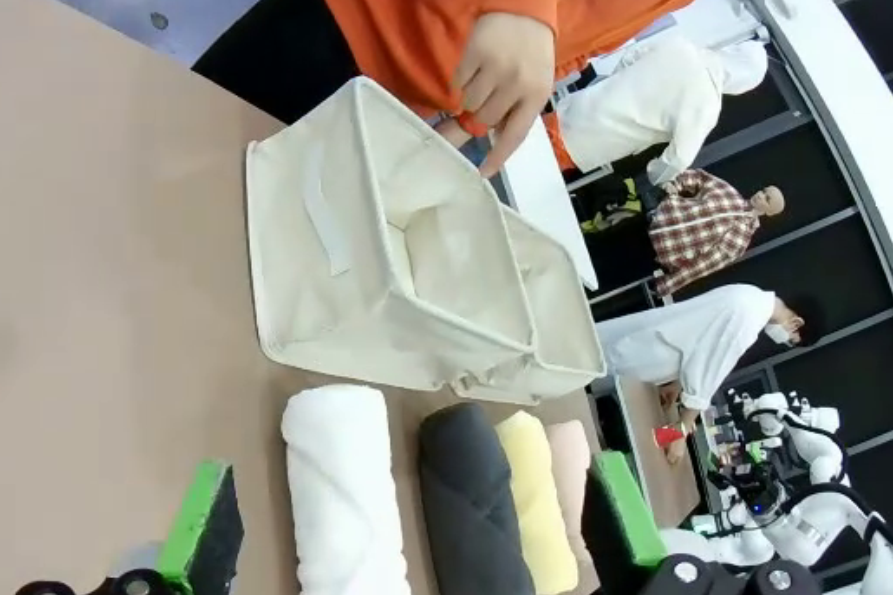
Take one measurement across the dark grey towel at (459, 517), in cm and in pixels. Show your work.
Real size ≈ 8.6 cm
Edge pixels: (427, 524), (514, 507)
Size in the image = sqrt((514 - 427)^2 + (524 - 507)^2) = 89 px
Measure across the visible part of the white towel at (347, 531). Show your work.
Real size ≈ 7.6 cm
Edge pixels: (296, 537), (400, 525)
Size in the image = sqrt((400 - 296)^2 + (537 - 525)^2) = 105 px
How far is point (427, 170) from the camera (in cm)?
67.7
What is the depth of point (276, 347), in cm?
50.2
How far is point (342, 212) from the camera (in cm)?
48.9
